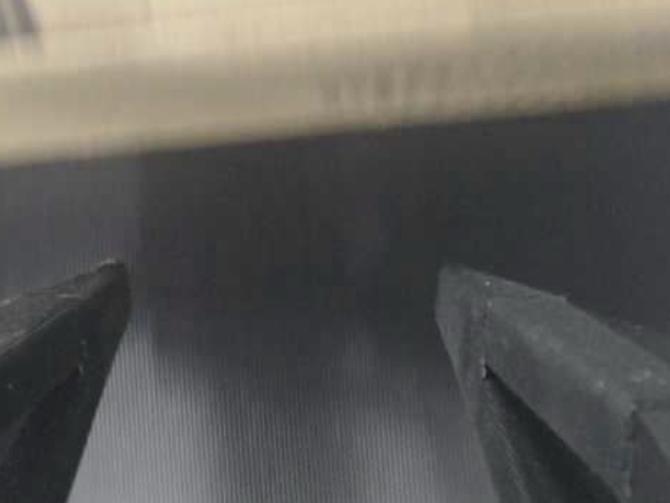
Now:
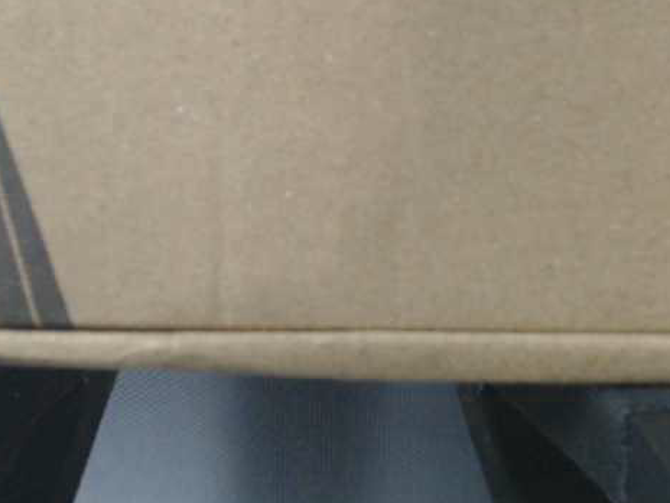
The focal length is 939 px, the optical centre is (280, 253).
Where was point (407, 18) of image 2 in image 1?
out of view
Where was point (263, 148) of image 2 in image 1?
out of view
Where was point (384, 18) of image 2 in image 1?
out of view
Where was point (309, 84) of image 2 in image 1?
out of view
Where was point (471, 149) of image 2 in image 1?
out of view
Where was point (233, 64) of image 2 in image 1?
out of view
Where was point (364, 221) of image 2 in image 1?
out of view
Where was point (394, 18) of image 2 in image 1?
out of view
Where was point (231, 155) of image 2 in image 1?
out of view
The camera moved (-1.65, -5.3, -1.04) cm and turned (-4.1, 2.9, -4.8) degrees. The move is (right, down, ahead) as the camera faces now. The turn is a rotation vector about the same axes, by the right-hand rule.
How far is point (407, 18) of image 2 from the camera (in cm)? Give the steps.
Same point in image 1: out of view, so can't triangulate
Estimated depth ~ 8.4 cm
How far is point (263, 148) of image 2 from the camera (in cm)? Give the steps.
Same point in image 1: out of view, so can't triangulate
Estimated depth ~ 9.0 cm
